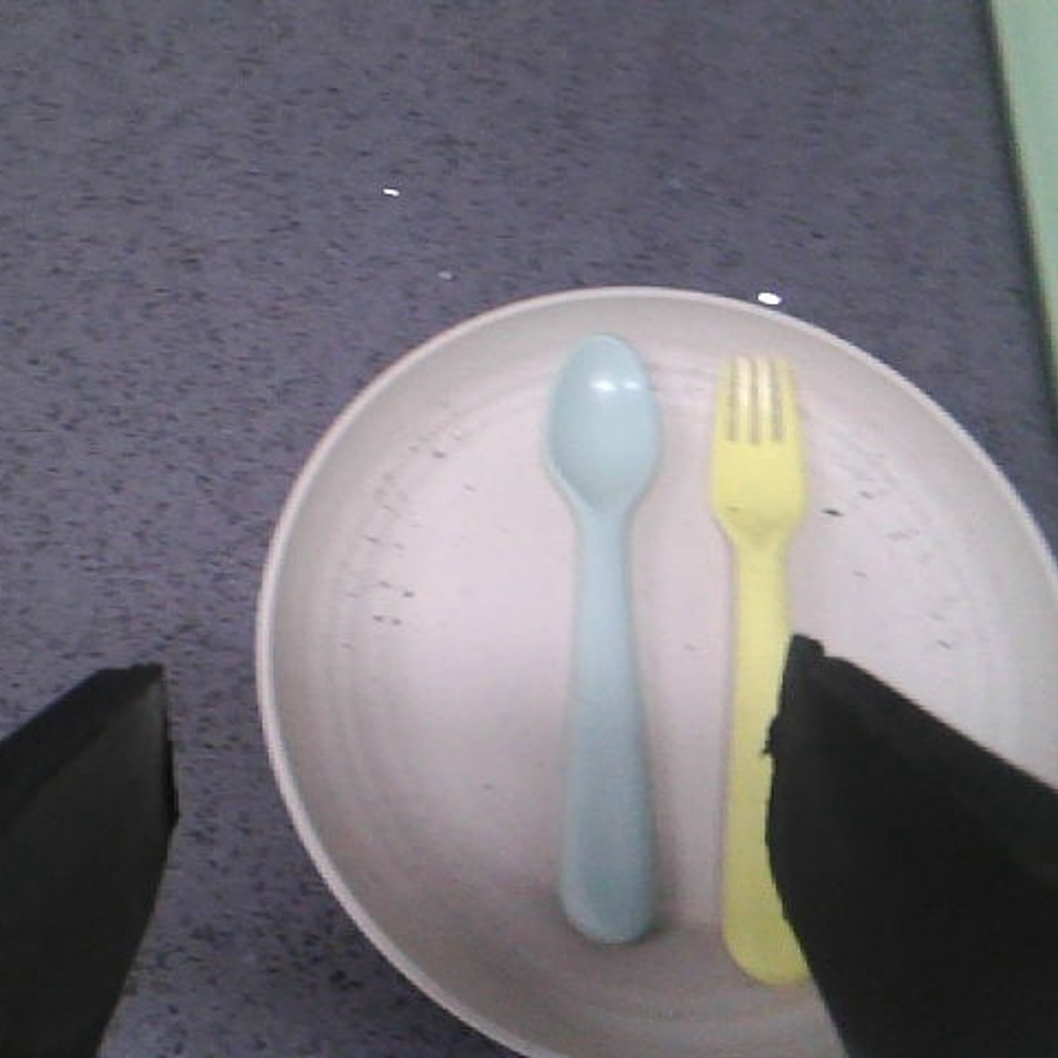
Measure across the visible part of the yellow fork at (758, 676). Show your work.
Physical span ≈ 16.2 cm
Edges: (757, 358), (760, 981)
Apparent span = √((760 - 757)² + (981 - 358)²) = 623 px
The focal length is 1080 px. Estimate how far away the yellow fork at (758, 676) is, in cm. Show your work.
Distance from the camera = focal length × physical span / apparent span = 1080 × 16.2 / 623 = 28.1 cm
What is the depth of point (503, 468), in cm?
31.3
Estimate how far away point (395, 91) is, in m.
0.381
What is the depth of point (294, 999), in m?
0.254
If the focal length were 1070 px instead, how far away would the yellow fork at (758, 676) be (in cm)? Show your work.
Distance from the camera = focal length × physical span / apparent span = 1070 × 16.2 / 623 = 27.8 cm
